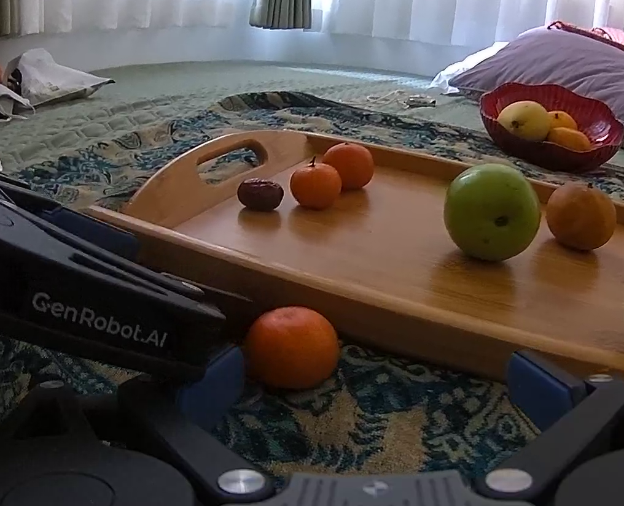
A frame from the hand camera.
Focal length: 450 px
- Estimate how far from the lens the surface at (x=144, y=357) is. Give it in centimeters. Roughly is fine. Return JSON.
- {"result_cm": 11}
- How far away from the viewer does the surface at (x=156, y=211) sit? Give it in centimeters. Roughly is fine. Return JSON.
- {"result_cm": 27}
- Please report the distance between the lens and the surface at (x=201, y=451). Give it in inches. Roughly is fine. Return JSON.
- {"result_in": 3}
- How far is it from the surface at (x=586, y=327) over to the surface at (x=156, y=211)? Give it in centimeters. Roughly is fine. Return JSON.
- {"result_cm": 25}
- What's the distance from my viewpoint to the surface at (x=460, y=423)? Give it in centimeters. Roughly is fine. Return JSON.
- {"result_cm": 16}
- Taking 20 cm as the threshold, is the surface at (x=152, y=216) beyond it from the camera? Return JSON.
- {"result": true}
